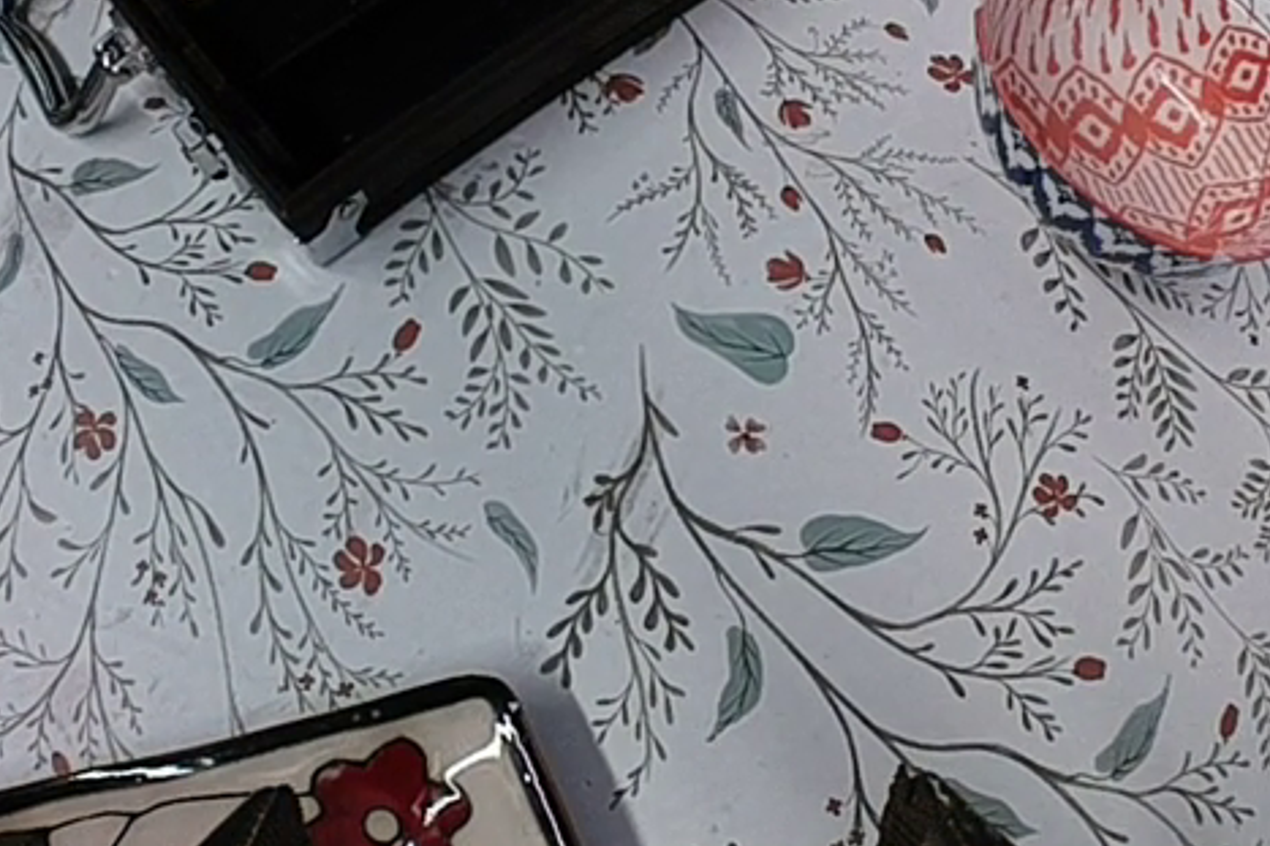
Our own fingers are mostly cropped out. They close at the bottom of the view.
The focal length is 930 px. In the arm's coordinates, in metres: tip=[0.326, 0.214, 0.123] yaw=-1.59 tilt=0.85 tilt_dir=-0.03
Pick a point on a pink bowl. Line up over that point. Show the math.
Pink bowl: pixel (1151, 91)
Going straight down, the gripper lands at: (594, 784)
Gap right in the picture ≈ 0.188 m
Gap up in the picture ≈ 0.191 m
Picture right, in the arm's axes = (cos(yaw), sin(yaw)) = (cos(-1.59), sin(-1.59)) = (-0.019, -1.000)
Picture up, in the arm's axes = (-sin(yaw), cos(yaw)) = (1.000, -0.019)
Move = gap right × picture right + gap up × picture up = 0.188 × (-0.019, -1.000) + 0.191 × (1.000, -0.019) = (0.187, -0.192) m
Goal = tip + move = (0.326, 0.214) + (0.187, -0.192) = (0.513, 0.022) m
Distance to move = √(0.187² + (-0.192)²) = 0.268 m
Lined up before the move (within 0.02 m)? 0.268 ≥ 0.02, so no
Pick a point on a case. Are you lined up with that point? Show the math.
Case: pixel (390, 44)
Going straight down, the gripper lands at: (594, 784)
Gap right in the picture ≈ -0.057 m
Gap up in the picture ≈ 0.210 m
Picture right, in the arm's axes = (cos(yaw), sin(yaw)) = (cos(-1.59), sin(-1.59)) = (-0.019, -1.000)
Picture up, in the arm's axes = (-sin(yaw), cos(yaw)) = (1.000, -0.019)
Move = gap right × picture right + gap up × picture up = -0.057 × (-0.019, -1.000) + 0.210 × (1.000, -0.019) = (0.211, 0.053) m
Goal = tip + move = (0.326, 0.214) + (0.211, 0.053) = (0.537, 0.267) m
Distance to move = √(0.211² + 0.053²) = 0.218 m
Lined up (within 0.02 m)? 0.218 ≥ 0.02, so no
